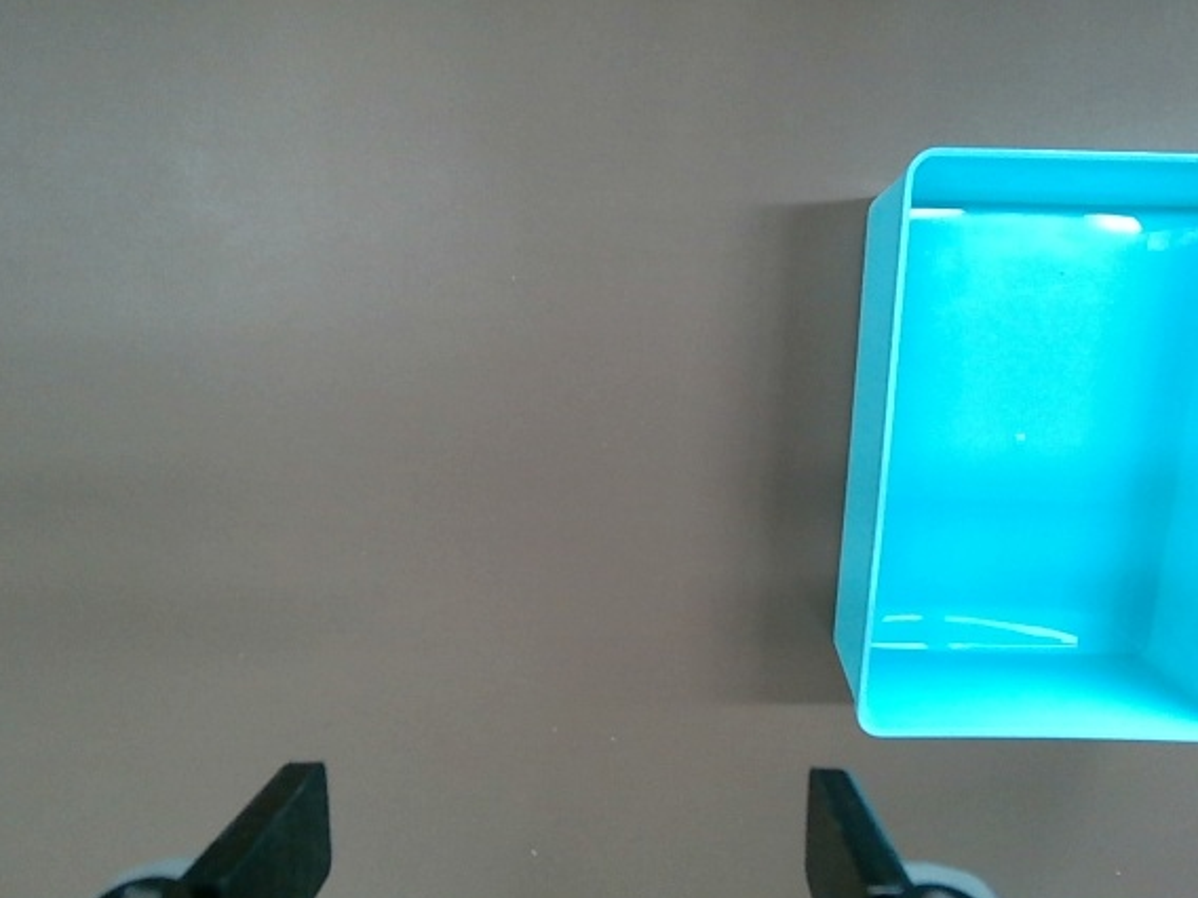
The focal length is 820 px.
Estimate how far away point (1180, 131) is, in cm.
49.4
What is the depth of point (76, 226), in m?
0.510
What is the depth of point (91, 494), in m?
0.547
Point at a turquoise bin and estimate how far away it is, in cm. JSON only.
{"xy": [1072, 549], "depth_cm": 54.9}
